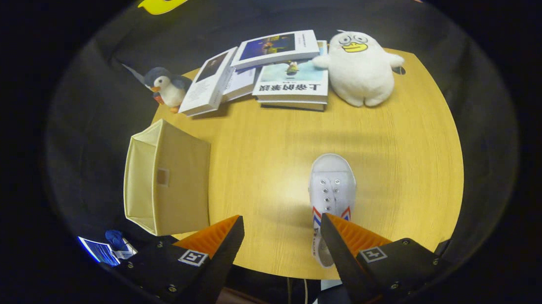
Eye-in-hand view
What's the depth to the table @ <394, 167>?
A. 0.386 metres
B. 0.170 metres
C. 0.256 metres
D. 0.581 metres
C.
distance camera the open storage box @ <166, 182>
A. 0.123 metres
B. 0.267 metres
B.
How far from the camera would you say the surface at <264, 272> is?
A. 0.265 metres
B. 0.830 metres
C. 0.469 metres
A.
